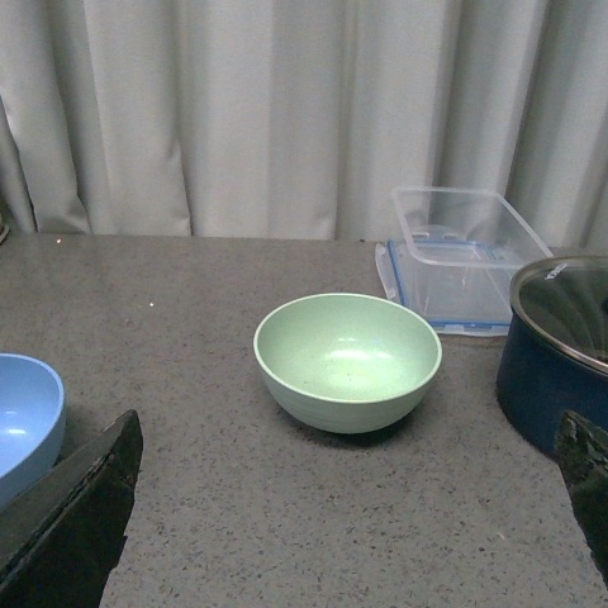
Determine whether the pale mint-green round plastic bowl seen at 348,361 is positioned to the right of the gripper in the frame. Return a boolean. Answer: True
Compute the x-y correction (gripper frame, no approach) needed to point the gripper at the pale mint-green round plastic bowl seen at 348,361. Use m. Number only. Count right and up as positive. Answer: [0.036, -0.186]
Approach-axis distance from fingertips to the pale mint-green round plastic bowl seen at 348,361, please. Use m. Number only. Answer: 0.278
